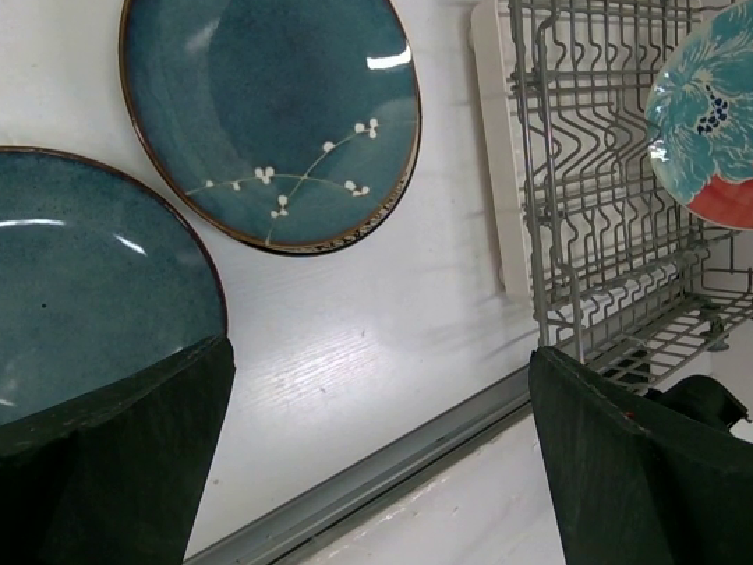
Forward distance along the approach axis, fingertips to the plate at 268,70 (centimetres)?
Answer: 26.8cm
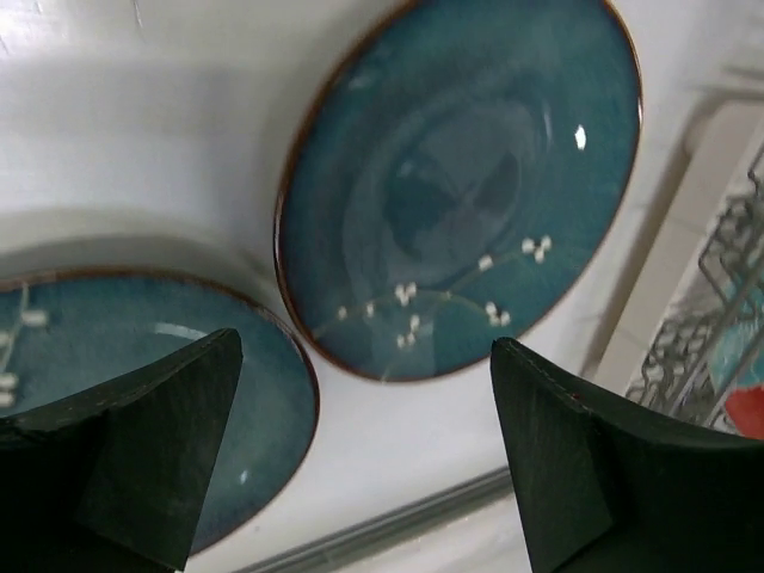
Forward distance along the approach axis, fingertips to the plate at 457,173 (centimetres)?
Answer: 11.8cm
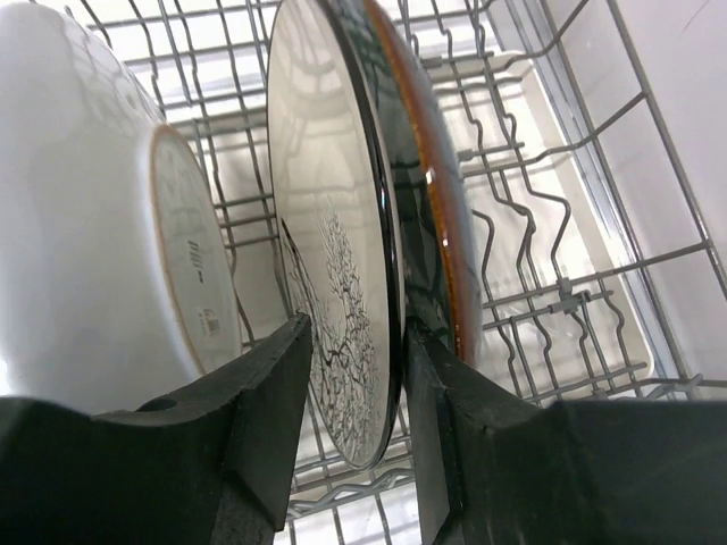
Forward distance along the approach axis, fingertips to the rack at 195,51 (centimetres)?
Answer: 26.8cm
